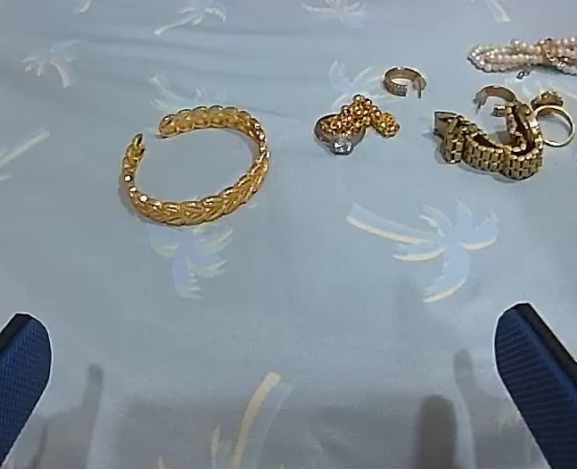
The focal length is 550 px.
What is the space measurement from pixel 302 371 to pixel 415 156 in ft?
0.323

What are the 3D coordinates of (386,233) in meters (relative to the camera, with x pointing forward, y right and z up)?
(0.184, 0.033, 0.000)

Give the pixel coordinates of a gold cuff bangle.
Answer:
(197,163)

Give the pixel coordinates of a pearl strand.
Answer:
[535,55]

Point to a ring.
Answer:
(354, 124)

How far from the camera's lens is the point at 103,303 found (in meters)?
0.173

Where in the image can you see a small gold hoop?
(401,81)

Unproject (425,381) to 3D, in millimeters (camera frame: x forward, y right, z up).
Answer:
(147, 38, -42)

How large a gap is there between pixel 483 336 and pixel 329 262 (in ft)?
0.181

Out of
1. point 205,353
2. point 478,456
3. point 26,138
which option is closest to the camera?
point 478,456

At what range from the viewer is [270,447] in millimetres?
140

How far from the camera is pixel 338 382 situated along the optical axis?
0.150m

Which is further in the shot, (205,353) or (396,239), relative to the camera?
(396,239)

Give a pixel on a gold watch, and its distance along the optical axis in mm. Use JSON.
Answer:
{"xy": [490, 148], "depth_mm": 194}

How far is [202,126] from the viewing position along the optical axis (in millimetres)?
229

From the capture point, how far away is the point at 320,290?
6.75 inches

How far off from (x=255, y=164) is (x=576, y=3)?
235 mm

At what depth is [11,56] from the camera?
28.8 centimetres

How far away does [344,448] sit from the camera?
138 mm

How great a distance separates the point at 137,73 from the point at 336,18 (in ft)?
0.370

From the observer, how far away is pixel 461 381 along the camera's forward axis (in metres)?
0.146

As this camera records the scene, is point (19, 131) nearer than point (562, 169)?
No
